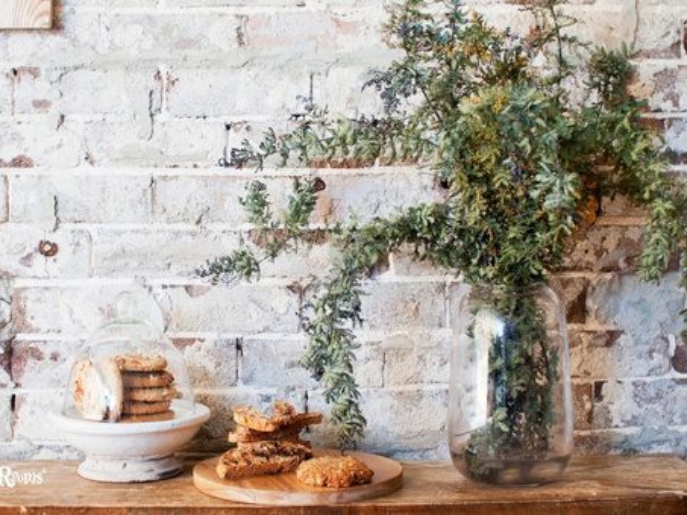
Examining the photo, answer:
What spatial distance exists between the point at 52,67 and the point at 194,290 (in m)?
0.48

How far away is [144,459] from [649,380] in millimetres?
914

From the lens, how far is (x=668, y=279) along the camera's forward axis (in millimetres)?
1815

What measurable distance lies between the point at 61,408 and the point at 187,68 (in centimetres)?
64

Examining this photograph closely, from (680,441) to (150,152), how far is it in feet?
3.60

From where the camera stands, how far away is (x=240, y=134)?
69.7 inches

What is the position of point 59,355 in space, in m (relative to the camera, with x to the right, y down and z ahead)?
(-0.51, 0.18, 1.76)

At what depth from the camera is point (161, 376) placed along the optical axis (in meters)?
1.58

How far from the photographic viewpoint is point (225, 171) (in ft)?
5.80

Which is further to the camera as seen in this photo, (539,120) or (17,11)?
(17,11)

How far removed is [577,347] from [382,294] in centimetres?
37

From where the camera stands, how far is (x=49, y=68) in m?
1.76

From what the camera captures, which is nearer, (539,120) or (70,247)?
(539,120)

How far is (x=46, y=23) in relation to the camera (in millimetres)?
1737

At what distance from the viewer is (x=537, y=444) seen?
1.52 meters

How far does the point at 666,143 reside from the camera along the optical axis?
5.88 ft

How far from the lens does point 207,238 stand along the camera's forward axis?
1766 mm

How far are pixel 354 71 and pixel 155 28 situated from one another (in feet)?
1.21

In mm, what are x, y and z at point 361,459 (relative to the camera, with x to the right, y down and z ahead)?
(30, 336, 1634)

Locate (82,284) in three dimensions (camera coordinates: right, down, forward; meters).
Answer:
(-0.47, 0.05, 1.76)
